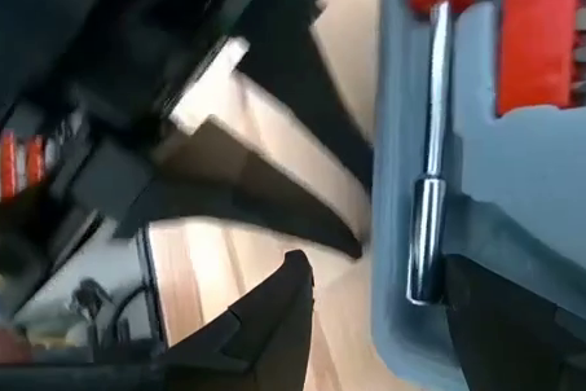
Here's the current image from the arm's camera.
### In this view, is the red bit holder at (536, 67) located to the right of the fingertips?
Yes

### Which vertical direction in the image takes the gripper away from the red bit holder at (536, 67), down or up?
Down

